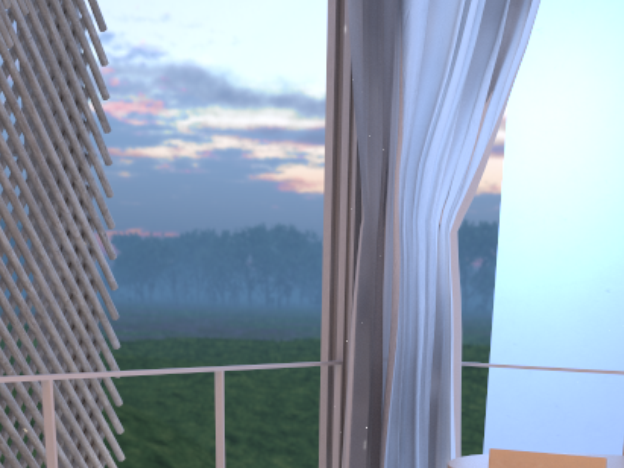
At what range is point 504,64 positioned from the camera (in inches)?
124

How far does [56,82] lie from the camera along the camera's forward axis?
5431 mm

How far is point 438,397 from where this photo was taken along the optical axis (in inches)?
124

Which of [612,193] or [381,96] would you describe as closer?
[381,96]

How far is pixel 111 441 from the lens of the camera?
5.61m

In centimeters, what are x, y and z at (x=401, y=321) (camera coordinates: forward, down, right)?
(321, 18, 21)

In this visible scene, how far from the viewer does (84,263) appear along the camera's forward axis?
18.6 ft

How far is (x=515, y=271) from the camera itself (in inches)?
377

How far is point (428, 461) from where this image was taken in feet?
10.3

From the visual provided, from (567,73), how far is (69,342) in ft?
16.7

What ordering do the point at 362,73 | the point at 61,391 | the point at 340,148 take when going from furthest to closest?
the point at 61,391 → the point at 340,148 → the point at 362,73

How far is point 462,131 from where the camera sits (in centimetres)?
318

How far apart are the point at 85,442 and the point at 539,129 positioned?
505cm

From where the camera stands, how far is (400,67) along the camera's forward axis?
3.26 metres

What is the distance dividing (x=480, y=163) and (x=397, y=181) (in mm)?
201

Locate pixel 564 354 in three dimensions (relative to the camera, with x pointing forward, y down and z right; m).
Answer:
(9.38, 0.74, 1.75)

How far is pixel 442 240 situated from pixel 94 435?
2692 millimetres

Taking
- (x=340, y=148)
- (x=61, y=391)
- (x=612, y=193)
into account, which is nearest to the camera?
(x=340, y=148)

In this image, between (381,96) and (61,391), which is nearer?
(381,96)

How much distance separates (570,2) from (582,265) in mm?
1523

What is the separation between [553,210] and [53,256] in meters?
4.94

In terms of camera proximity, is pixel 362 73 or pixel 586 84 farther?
pixel 586 84

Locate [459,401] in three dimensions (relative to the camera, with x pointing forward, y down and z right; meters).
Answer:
(3.16, 0.35, 0.35)
